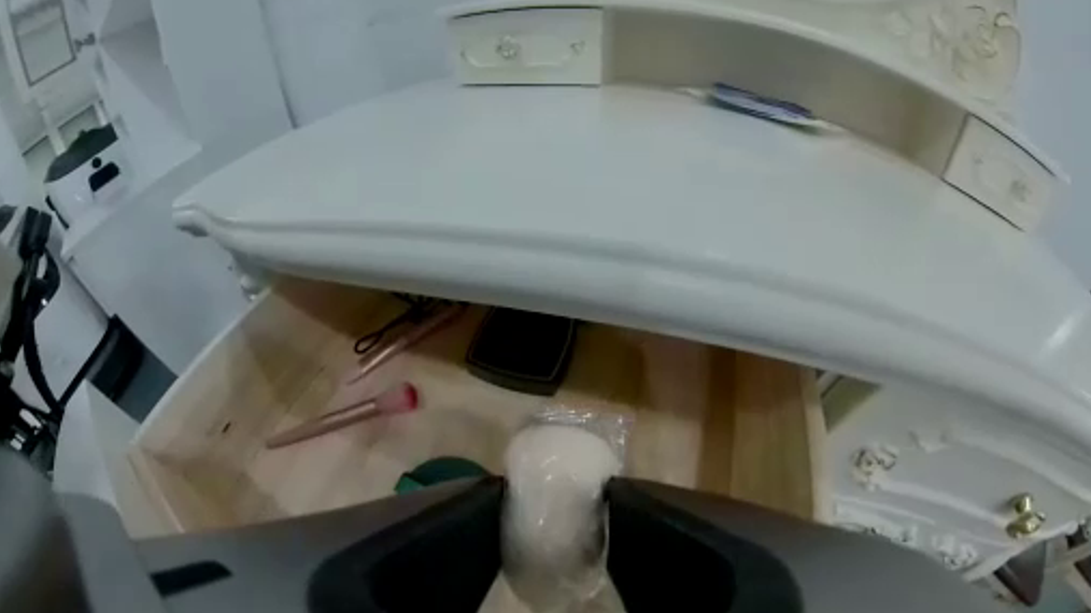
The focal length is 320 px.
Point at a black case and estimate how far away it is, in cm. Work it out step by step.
Location: (523, 347)
Opposite edges: (472, 341), (571, 360)
Apparent span = √((571 − 472)² + (360 − 341)²) = 101 px
Physical span ≈ 7.1 cm
Distance from the camera = focal length × physical span ÷ apparent span = 320 × 7.1 ÷ 101 = 22.5 cm
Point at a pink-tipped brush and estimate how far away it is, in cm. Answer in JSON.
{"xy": [343, 416], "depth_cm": 18.9}
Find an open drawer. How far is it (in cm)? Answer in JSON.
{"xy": [721, 405], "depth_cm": 19.6}
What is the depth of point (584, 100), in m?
0.245
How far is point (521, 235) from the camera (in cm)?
9.7
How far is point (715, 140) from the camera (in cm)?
17.1
